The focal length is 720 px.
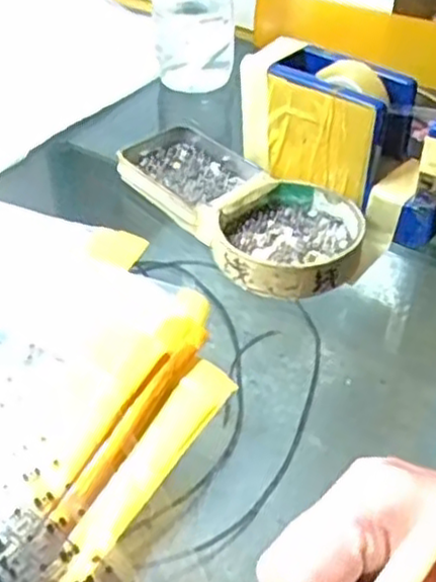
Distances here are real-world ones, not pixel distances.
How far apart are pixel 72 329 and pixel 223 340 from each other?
0.906 feet

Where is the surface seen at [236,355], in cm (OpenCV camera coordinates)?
(1.5, 5.2, 58.8)

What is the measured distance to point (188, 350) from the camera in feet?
1.06

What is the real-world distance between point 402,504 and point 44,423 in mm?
138

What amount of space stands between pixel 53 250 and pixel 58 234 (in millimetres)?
21

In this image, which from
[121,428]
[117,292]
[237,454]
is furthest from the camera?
[237,454]

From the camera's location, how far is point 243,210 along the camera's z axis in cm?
42.6

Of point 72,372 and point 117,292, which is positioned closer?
point 72,372

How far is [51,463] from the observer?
274 millimetres

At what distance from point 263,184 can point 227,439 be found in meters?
0.20

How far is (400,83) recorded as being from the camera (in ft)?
1.32

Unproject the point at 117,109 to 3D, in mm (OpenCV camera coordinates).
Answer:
(-82, -148, 576)

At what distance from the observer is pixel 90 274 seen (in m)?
0.37

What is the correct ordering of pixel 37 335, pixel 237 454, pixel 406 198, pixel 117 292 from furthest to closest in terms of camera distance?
pixel 237 454, pixel 406 198, pixel 117 292, pixel 37 335

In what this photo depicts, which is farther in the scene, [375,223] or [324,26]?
[324,26]

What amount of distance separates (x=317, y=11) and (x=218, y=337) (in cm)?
28.3

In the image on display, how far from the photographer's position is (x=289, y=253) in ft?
1.34

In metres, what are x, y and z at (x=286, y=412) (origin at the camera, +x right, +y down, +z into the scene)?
(0.051, 0.090, 0.540)

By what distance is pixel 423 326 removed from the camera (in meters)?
0.58

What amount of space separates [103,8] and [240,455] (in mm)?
456

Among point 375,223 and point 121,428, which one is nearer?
point 121,428

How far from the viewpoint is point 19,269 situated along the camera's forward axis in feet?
1.20

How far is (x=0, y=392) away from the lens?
0.29 m
